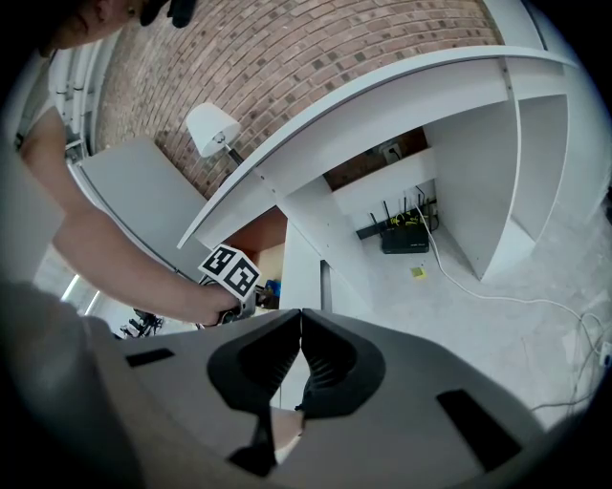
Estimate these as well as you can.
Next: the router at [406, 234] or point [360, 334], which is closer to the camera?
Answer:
point [360, 334]
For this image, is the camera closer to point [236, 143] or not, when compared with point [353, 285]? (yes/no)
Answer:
no
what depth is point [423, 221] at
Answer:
approx. 27.1 inches
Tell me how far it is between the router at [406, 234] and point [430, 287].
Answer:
approx. 12.9 inches
